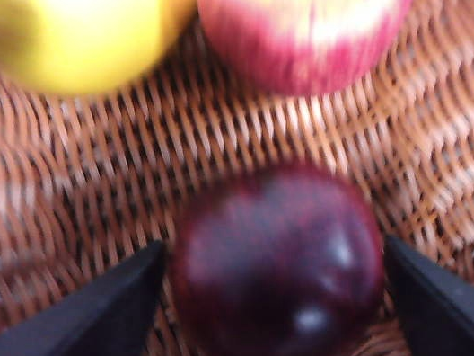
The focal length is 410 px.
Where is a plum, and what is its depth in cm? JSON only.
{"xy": [278, 277], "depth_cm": 9.2}
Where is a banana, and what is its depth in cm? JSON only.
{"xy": [91, 16], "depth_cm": 10.9}
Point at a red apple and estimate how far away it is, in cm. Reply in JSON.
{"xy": [305, 8], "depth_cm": 10.9}
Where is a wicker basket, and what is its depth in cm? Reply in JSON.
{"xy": [449, 134], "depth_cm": 14.8}
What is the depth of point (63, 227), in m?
0.147
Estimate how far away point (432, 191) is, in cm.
16.0
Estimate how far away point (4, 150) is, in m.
0.136
